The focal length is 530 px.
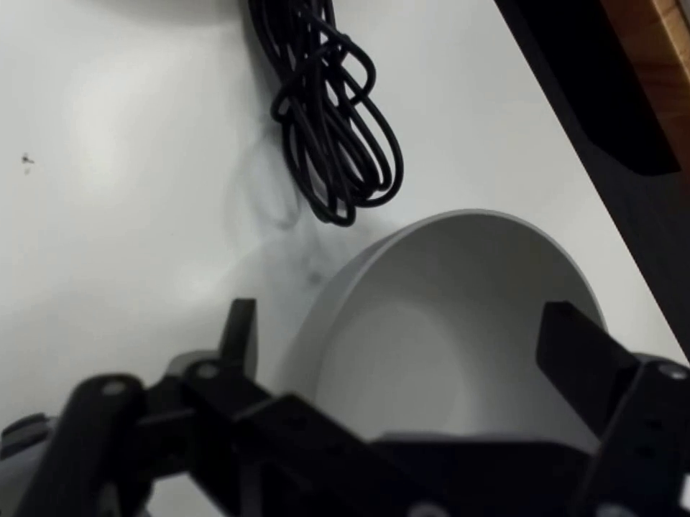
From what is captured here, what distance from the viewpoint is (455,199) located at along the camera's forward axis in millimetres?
321

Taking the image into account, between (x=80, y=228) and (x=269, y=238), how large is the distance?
8.7cm

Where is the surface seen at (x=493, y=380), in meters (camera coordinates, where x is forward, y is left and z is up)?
(0.309, -0.084, -0.070)

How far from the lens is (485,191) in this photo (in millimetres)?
333

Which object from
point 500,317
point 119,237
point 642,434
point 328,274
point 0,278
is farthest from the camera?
point 500,317

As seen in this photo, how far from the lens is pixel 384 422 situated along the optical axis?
0.930 ft

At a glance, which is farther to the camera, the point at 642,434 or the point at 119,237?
the point at 119,237

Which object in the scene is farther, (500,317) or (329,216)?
(500,317)

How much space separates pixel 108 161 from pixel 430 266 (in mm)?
165

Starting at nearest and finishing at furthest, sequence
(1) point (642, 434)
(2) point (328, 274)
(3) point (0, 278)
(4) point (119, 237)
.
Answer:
(1) point (642, 434) → (3) point (0, 278) → (4) point (119, 237) → (2) point (328, 274)

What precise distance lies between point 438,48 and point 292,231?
0.491 feet

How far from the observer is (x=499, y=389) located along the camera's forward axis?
1.010ft

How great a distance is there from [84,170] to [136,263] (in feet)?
0.150

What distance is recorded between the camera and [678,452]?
0.291 feet

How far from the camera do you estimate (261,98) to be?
0.864 ft

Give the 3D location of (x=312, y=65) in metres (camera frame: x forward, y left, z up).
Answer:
(0.237, 0.015, 0.087)

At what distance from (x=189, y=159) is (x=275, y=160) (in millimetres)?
44

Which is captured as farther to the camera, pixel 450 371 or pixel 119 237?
pixel 450 371

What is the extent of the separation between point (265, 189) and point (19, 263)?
0.374 ft

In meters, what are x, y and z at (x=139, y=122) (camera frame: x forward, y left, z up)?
(0.233, 0.093, 0.062)

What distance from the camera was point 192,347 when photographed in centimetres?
23.8

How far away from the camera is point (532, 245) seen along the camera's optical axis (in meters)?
0.262

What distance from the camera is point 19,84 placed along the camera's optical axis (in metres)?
0.210
